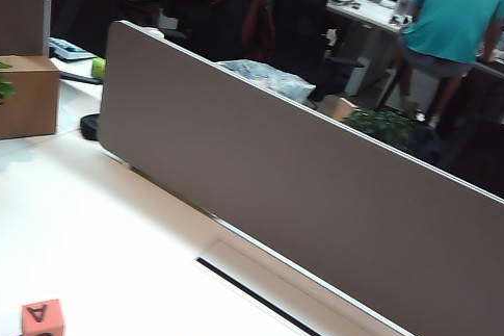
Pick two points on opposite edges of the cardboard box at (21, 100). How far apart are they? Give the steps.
True size ~ 18.9 cm
Endpoints: (20, 136), (24, 56)
Apparent size = sqrt((24 - 20)**2 + (136 - 56)**2) = 80 px
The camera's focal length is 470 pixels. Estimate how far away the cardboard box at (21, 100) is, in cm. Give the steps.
Distance = focal length * true size / apparent size = 470 * 18.9 / 80 = 111.0 cm
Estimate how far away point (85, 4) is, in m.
1.289
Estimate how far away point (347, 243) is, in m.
0.905
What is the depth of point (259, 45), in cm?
219.2
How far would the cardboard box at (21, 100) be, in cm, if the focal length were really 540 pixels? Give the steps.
Distance = focal length * true size / apparent size = 540 * 18.9 / 80 = 127.6 cm
